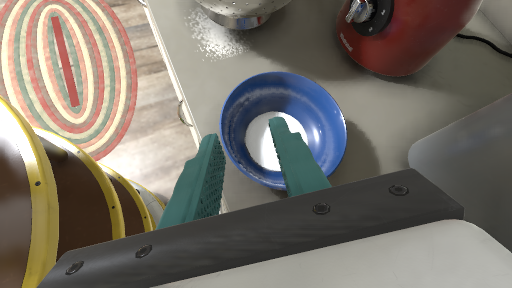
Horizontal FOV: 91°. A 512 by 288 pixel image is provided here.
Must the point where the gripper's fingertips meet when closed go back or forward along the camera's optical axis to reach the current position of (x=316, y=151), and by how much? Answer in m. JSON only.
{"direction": "forward", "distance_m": 0.143}

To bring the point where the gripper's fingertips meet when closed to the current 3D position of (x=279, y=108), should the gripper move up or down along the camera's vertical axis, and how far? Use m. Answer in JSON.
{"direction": "up", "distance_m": 0.047}

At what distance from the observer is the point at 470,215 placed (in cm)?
27.3

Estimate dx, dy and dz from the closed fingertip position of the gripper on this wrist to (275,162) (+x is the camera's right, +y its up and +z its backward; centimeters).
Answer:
(3.2, -2.6, -13.4)

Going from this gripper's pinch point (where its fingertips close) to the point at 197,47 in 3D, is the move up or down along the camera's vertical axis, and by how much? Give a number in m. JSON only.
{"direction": "up", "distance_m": 0.146}

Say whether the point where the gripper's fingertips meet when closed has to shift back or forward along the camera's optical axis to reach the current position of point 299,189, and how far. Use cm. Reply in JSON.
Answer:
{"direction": "back", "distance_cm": 9.1}

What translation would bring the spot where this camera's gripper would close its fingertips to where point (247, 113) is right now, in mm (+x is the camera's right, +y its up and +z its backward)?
(-4, 38, -150)

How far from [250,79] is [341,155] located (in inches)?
5.49

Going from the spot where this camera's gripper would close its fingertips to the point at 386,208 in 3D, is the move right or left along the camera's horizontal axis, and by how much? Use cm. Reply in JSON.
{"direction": "right", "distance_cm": 3.9}

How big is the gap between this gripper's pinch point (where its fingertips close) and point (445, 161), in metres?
0.236

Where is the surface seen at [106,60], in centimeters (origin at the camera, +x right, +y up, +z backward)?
(-82.2, 45.9, -138.3)

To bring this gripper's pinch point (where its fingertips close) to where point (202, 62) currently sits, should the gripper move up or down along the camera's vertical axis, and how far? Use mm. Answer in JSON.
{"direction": "up", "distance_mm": 120}

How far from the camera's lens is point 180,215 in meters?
0.099

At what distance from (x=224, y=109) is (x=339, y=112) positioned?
13.8cm

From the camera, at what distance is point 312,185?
0.311ft

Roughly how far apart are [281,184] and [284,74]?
136 millimetres

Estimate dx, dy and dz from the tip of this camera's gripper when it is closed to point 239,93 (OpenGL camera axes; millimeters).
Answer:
(-13, 59, -121)

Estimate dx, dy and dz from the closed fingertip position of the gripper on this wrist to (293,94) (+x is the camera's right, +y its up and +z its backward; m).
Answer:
(0.057, 0.064, -0.153)

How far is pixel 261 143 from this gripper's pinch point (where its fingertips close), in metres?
0.141

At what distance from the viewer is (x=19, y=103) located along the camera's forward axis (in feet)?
4.057
